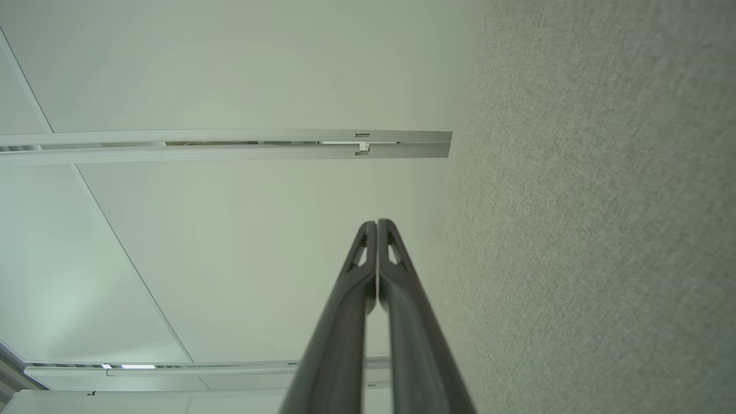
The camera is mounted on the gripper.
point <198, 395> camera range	1426 millimetres
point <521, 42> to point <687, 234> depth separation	110 millimetres
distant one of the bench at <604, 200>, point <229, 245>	Point <229, 245>
